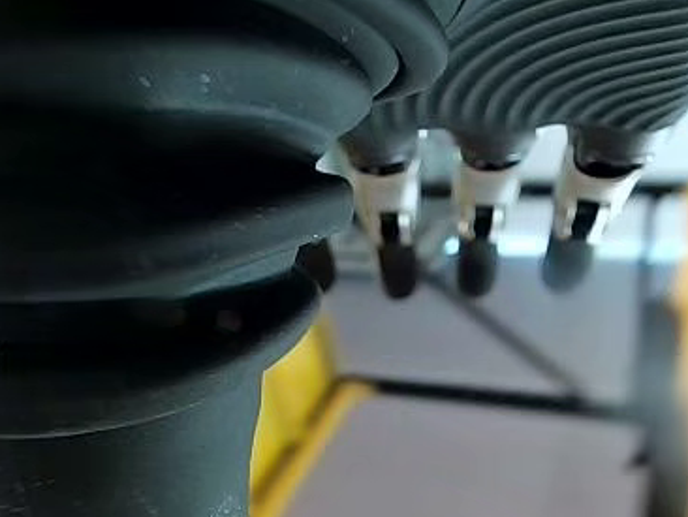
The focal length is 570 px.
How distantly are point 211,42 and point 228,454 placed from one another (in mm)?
45

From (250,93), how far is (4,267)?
26 mm

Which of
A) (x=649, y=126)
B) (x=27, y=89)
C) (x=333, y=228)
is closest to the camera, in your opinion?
(x=27, y=89)

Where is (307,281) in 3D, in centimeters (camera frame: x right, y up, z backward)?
(-0.4, -0.3, -7.3)

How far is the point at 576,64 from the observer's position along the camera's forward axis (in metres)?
0.091

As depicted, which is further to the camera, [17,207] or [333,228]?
[333,228]

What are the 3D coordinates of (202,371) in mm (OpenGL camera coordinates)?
(-14, -11, -57)

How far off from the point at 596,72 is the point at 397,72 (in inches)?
1.55

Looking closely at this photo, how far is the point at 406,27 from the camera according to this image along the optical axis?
2.58 inches

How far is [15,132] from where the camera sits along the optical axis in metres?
0.050

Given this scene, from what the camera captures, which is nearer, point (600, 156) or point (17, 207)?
point (17, 207)

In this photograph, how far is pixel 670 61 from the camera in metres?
0.091

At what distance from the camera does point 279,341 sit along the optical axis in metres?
0.065

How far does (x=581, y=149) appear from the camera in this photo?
138 mm

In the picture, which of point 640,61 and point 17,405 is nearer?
point 17,405

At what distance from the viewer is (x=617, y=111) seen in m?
0.103

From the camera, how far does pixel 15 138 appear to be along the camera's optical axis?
50mm

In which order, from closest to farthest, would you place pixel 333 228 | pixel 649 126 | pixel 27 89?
pixel 27 89 < pixel 333 228 < pixel 649 126

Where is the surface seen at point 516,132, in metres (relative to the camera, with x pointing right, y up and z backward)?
(0.035, 0.025, -0.116)

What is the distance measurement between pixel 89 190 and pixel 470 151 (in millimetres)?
105

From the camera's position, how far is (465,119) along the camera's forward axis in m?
0.107
